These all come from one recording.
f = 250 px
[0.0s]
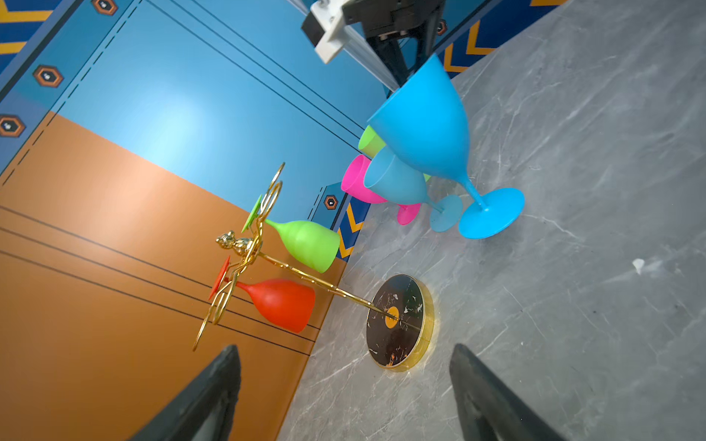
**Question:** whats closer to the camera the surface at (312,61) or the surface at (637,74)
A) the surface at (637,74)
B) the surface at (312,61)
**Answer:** A

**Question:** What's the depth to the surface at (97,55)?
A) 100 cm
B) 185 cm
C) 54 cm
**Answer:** C

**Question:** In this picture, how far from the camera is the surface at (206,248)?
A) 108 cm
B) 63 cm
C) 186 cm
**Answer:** B

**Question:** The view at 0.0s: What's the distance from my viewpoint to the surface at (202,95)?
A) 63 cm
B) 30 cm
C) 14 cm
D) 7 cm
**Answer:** A

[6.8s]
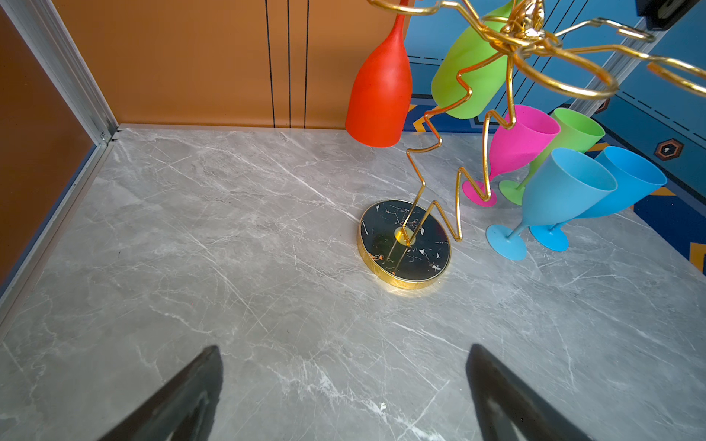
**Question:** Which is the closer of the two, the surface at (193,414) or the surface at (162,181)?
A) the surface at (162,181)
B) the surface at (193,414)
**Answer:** B

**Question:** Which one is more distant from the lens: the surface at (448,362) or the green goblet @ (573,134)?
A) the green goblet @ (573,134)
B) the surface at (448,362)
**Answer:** A

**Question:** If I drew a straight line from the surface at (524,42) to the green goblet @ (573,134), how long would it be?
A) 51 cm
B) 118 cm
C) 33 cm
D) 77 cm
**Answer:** C

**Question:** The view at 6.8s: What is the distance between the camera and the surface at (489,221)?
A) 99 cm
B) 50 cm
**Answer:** B

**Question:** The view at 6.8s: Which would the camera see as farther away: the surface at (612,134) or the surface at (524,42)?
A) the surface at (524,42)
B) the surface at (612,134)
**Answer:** B

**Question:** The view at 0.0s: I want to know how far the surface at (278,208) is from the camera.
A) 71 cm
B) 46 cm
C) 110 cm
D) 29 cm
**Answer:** A

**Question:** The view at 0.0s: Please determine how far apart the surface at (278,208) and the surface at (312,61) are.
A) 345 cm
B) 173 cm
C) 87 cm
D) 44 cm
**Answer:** D

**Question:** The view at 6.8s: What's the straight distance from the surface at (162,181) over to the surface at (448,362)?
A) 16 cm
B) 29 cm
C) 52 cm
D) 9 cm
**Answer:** C

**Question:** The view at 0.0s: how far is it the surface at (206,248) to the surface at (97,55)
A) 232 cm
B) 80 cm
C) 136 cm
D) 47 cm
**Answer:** D

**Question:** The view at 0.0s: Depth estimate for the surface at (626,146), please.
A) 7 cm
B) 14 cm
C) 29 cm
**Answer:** C

